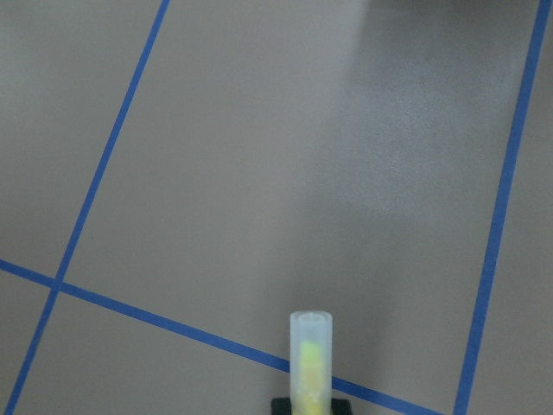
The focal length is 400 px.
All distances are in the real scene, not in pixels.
Operator: Estimate the distance that separates point <482, 211> and point <68, 220>. Tell me briefly.
Robot: 16.5 inches or so.
Operator: Estimate the distance that separates point <419, 101> and point <464, 126>. Tell me briefly.
Robot: 1.9 inches or so.
Operator: Estimate the distance that separates point <212, 398> and point <117, 281>. Tell me briefly.
Robot: 5.9 inches or so.
Operator: From where this photo was taken, how far away is point <68, 220>? Tell me briefly.
Robot: Somewhere near 17.1 inches.
Operator: Need depth of point <212, 398> from the camera. Tell me briefly.
Robot: That's 14.4 inches.
Operator: How much distance separates the camera from point <482, 211>? Tell me briefly.
Robot: Looks like 14.0 inches.
